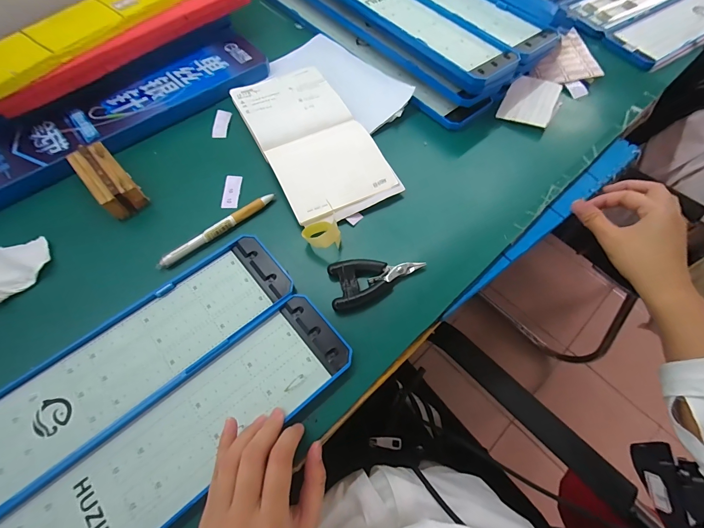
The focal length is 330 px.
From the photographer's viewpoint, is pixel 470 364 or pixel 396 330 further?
pixel 470 364

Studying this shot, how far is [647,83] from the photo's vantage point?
489mm

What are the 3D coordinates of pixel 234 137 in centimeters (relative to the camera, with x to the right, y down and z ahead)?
(-15.2, -16.4, 43.1)

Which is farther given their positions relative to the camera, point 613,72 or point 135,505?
point 613,72

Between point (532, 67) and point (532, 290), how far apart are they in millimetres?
1003

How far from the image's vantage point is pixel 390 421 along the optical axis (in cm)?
42.3

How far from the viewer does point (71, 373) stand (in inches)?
11.30

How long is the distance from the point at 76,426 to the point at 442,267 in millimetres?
357

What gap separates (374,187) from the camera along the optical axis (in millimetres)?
381

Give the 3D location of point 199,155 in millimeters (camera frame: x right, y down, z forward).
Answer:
(-191, -137, 418)

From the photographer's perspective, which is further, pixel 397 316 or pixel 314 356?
pixel 397 316

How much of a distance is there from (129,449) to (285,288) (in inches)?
7.05

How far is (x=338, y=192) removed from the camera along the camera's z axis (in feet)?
1.226

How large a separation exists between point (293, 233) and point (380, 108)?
217mm

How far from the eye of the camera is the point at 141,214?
0.376 metres

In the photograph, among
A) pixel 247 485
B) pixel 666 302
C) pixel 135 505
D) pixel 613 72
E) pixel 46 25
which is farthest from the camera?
pixel 613 72

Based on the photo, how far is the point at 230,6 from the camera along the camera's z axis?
478mm

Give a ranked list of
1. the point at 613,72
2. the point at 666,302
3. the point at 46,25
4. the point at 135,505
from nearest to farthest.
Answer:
the point at 135,505 < the point at 666,302 < the point at 46,25 < the point at 613,72

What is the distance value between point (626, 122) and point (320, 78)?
1.394 ft

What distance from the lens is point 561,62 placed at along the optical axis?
50.5 cm

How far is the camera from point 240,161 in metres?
0.418

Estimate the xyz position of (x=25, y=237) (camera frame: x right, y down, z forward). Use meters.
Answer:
(-0.336, -0.027, 0.343)

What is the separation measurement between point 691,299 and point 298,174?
403mm
